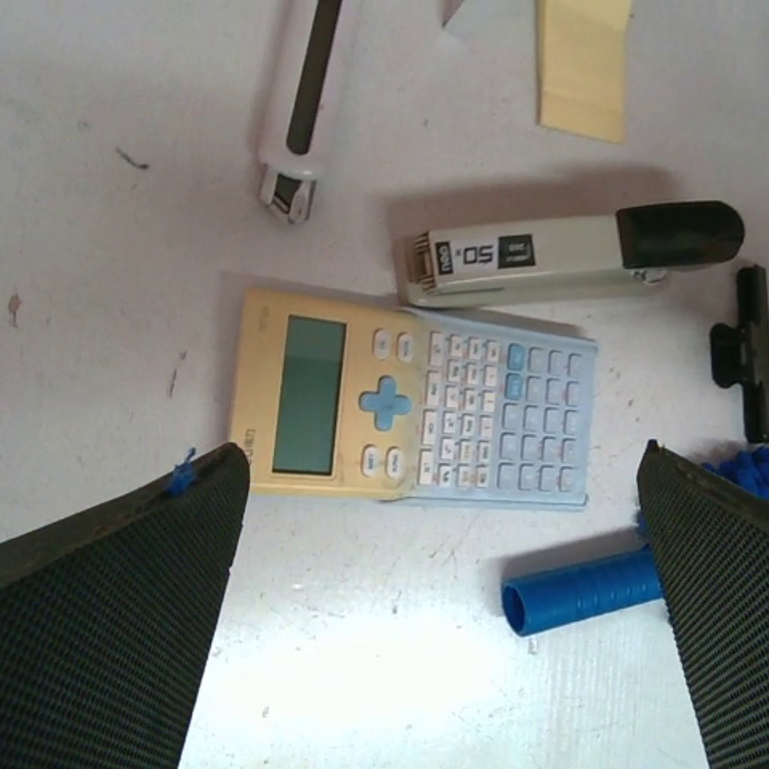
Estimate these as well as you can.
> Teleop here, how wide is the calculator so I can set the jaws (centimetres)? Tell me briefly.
Best guess: 7.7 cm.
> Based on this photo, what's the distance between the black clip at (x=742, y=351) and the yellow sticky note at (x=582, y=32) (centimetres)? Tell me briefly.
Just about 18.5 cm.
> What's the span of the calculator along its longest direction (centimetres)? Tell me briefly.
Best guess, 15.6 cm.
